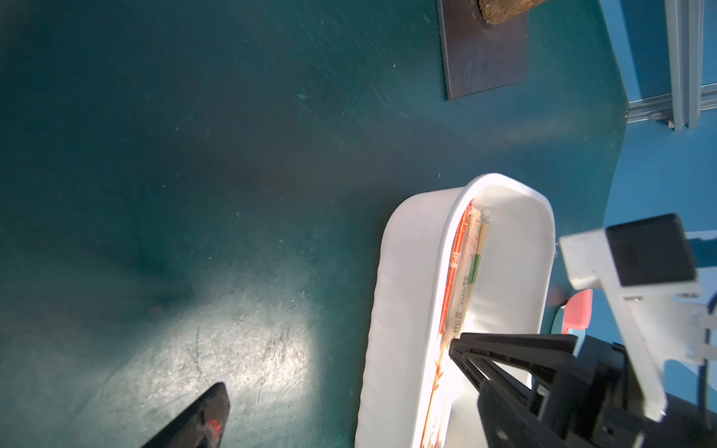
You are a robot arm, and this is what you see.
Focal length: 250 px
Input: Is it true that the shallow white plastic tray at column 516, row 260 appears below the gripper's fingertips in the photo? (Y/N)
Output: N
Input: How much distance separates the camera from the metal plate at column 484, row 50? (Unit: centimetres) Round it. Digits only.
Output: 22
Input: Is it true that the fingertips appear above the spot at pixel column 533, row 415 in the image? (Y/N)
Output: Y
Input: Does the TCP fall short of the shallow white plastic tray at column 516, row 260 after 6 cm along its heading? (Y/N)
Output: Y
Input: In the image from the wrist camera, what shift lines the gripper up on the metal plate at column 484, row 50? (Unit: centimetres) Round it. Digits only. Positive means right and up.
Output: [11, 12]
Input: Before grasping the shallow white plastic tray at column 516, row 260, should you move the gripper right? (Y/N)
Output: Y
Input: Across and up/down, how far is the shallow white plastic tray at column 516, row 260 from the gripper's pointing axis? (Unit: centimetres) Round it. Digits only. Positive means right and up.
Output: [15, -4]
